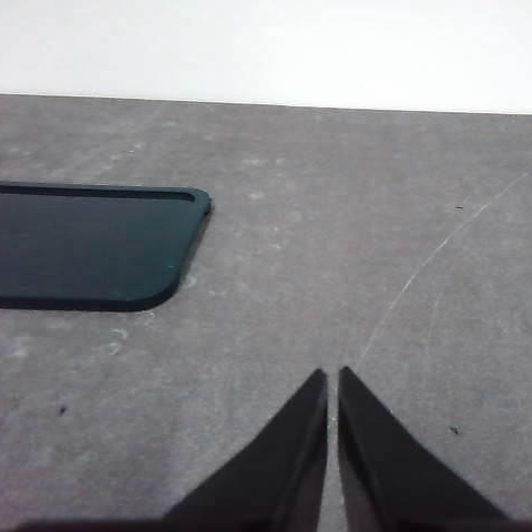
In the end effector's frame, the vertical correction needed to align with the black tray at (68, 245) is 0.050 metres down.
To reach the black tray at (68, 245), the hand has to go left.
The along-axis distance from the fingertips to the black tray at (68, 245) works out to 0.250 metres.
